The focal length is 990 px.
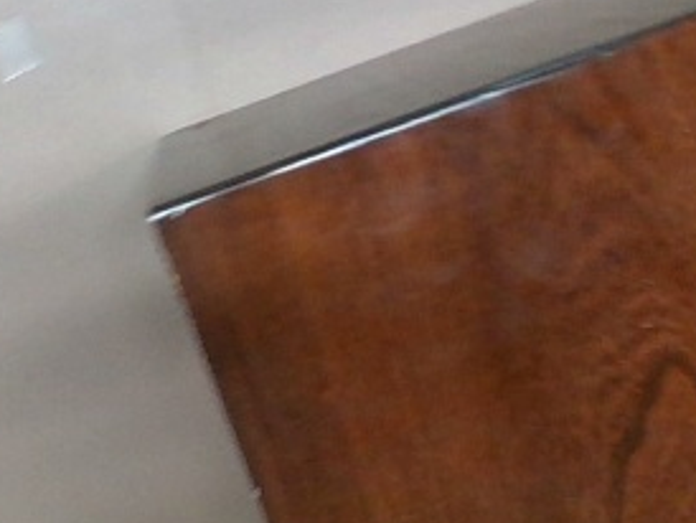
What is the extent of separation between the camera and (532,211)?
35.9 centimetres

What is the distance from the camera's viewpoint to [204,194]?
340 millimetres

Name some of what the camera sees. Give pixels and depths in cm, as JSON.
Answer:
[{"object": "box", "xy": [623, 344], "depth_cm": 37.7}]

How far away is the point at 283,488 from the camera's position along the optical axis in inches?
14.55

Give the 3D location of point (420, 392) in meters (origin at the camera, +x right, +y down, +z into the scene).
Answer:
(0.024, 0.047, 0.369)

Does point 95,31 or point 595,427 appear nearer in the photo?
point 595,427

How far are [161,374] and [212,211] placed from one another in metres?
0.25

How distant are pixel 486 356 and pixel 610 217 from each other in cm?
6.5

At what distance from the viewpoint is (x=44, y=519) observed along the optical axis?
1.890 ft

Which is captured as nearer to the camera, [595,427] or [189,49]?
[595,427]

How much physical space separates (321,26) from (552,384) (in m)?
0.25

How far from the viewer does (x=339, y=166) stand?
34.4 cm

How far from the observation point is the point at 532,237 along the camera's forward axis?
362 millimetres

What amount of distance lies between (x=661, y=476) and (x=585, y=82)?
15.0cm

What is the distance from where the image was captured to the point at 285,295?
1.155ft

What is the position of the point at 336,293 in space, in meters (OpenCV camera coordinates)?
(-0.005, 0.011, 0.355)

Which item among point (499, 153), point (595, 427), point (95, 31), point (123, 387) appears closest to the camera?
point (499, 153)

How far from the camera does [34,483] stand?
57.0cm
